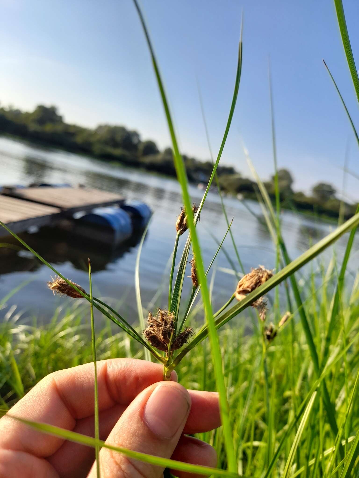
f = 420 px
How far off is the blue plastic barrel near <111, 222> from whoever took this picture?
Answer:
4.44m
